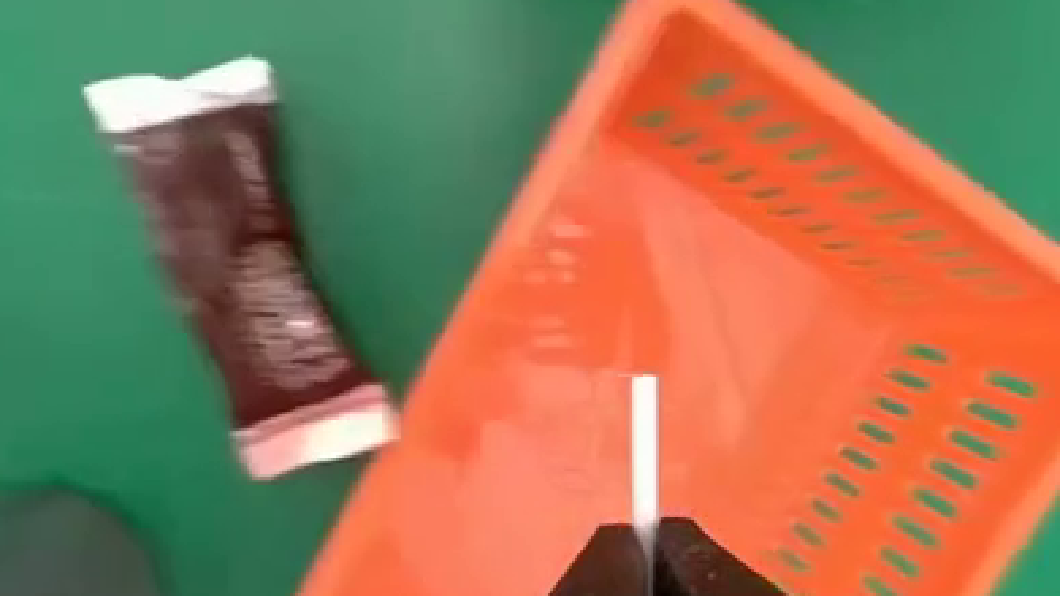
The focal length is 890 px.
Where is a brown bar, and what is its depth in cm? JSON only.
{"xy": [245, 269], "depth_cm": 16.8}
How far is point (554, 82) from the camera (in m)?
0.183
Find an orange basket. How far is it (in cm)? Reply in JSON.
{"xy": [828, 405], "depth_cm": 21.2}
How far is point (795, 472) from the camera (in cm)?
21.4
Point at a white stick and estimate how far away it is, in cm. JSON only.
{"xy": [643, 459], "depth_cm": 10.9}
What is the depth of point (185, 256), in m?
0.164
